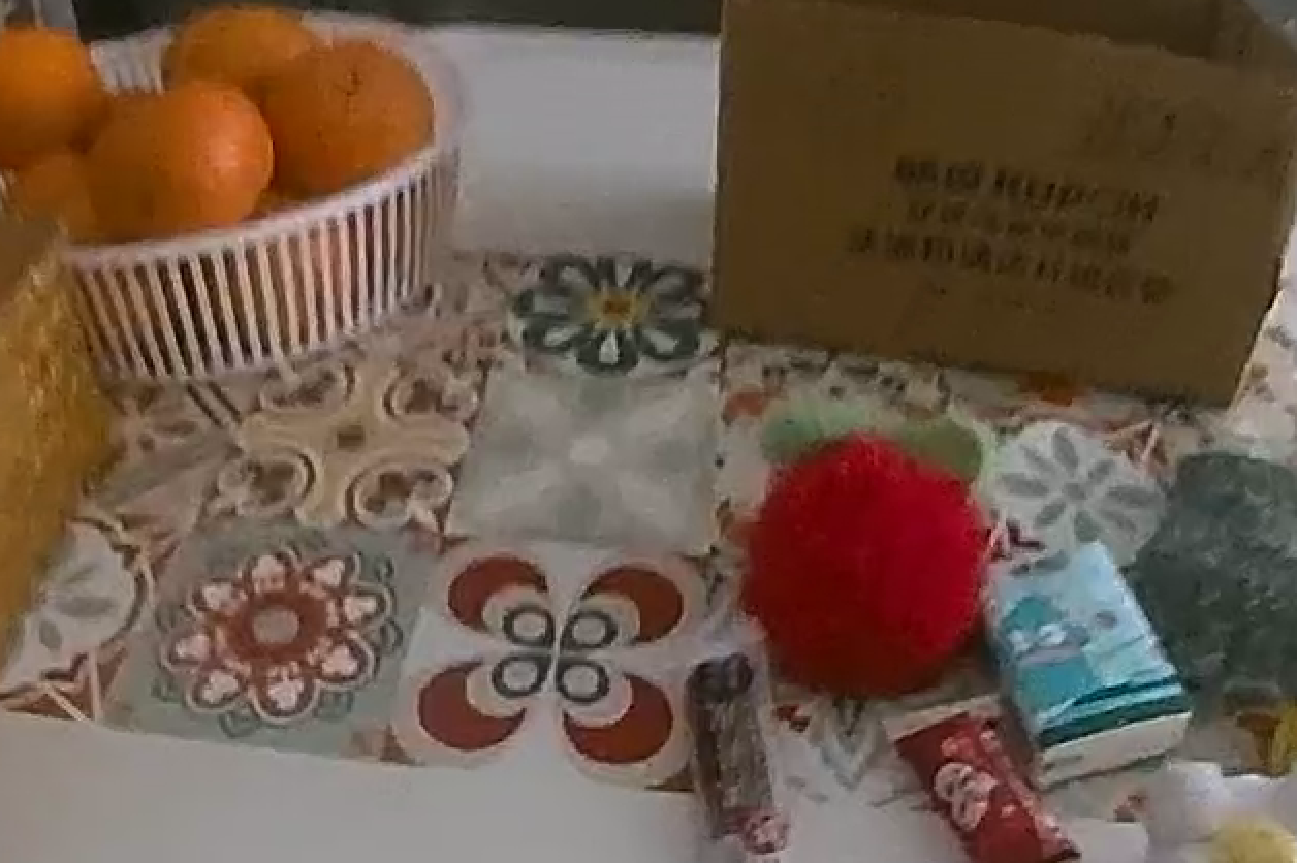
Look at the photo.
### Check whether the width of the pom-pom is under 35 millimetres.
no

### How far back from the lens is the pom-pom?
Somewhere near 349 millimetres.

